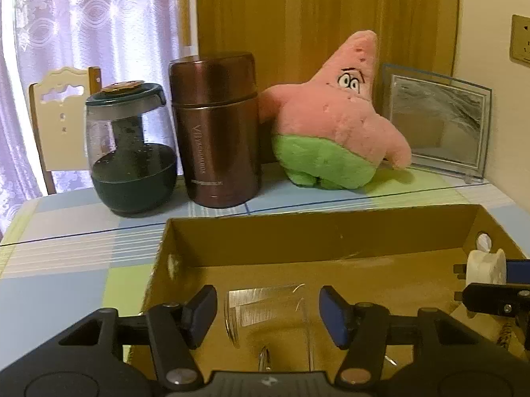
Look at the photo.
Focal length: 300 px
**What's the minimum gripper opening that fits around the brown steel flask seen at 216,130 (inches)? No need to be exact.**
Roughly 4 inches.

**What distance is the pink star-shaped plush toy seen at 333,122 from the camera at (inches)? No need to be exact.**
About 14 inches from the camera.

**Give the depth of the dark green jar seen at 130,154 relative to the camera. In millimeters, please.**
343 millimeters, roughly.

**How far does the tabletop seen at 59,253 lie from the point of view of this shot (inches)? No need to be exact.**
Close to 12 inches.

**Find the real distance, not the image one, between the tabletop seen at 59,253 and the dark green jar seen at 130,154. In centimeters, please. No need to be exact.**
The distance is about 16 centimeters.

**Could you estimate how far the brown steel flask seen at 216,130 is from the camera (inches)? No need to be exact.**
The depth is 13 inches.

